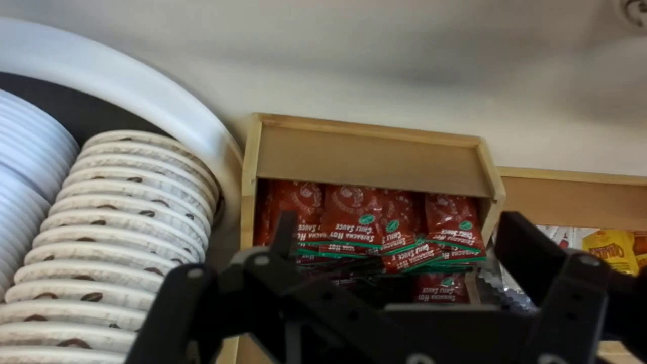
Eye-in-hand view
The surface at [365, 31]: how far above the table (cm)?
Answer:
0.0 centimeters.
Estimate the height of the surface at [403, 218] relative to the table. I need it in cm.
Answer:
6.3 centimeters.
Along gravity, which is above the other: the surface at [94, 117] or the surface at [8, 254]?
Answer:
The surface at [8, 254].
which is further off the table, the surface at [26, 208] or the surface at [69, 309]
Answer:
The surface at [69, 309].
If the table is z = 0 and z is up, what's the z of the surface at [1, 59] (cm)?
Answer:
3.0 centimeters.
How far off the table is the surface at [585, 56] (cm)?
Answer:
0.0 centimeters.
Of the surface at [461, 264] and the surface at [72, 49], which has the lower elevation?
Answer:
The surface at [72, 49].
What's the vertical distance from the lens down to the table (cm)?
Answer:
18.1 centimeters.
